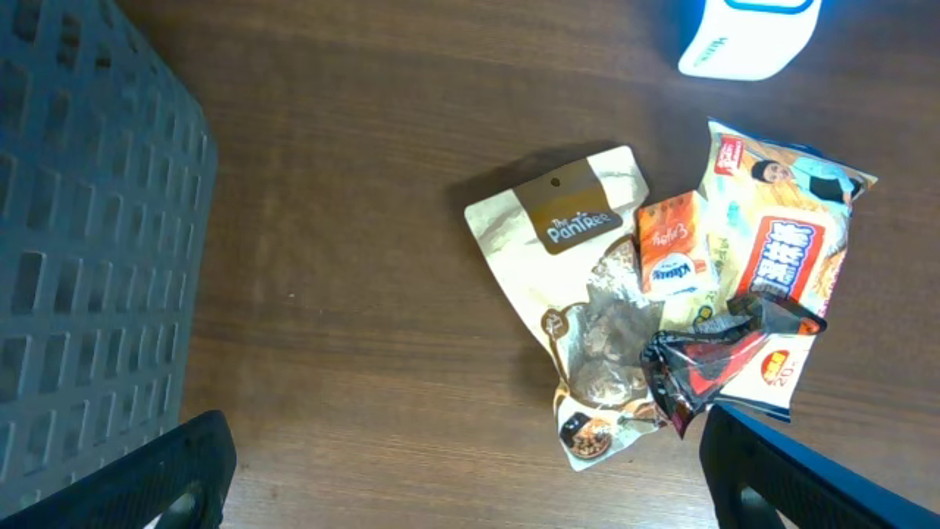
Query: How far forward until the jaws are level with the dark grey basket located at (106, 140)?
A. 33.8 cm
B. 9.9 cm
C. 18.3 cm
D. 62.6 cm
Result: C.
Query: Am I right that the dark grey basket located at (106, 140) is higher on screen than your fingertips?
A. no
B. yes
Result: B.
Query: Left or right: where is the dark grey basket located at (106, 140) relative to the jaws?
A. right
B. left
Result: B.
